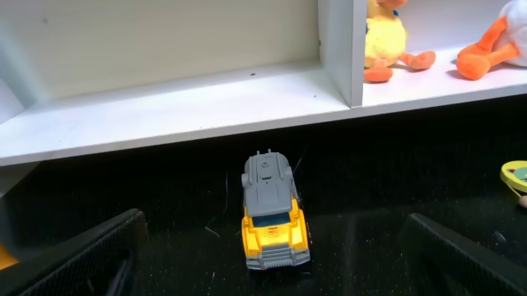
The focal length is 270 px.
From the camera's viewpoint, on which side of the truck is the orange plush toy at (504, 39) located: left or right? right
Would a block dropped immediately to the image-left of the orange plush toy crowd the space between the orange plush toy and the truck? yes
